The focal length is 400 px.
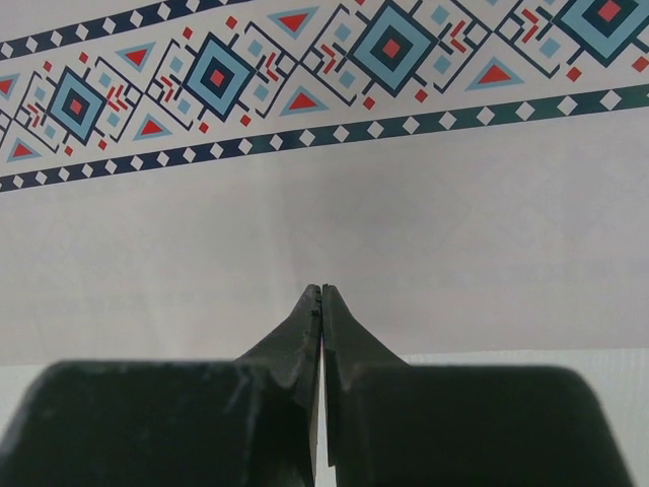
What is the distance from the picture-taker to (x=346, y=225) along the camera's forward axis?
0.733ft

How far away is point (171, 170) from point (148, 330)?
11.0cm

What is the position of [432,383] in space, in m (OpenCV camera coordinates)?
(0.009, 0.011, 0.033)

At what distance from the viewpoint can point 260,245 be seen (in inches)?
9.30

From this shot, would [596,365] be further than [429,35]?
Yes

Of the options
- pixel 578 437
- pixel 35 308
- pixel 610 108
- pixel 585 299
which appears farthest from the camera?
pixel 35 308

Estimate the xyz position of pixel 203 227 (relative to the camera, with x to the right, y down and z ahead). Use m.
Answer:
(-0.075, -0.012, 0.241)

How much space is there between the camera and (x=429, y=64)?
7.72 inches

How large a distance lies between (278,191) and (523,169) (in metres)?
0.13

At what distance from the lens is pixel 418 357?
0.765 feet

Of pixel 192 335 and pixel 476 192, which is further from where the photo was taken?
pixel 192 335

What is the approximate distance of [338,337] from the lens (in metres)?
0.09

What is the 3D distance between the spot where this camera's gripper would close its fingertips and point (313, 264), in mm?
83

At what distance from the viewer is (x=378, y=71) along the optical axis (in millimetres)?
202

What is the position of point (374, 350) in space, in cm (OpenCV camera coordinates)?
(1.1, 2.3, 8.6)

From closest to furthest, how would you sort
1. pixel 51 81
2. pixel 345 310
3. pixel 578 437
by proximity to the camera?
pixel 578 437
pixel 345 310
pixel 51 81

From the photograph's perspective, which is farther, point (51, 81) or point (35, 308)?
point (35, 308)

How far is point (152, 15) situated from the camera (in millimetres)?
217

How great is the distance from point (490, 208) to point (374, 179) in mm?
63

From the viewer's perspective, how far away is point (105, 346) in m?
0.28

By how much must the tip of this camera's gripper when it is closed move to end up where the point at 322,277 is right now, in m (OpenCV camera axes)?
(0.000, 0.001, 0.084)

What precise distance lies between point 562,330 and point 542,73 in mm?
133

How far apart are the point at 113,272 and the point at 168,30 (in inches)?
6.08

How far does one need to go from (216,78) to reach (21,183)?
157mm

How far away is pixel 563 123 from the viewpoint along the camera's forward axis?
7.48 inches

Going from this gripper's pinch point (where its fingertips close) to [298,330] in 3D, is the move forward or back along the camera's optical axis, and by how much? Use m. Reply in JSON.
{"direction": "back", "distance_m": 0.051}

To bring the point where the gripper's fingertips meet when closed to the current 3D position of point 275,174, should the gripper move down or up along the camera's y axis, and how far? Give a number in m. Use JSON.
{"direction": "up", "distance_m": 0.059}
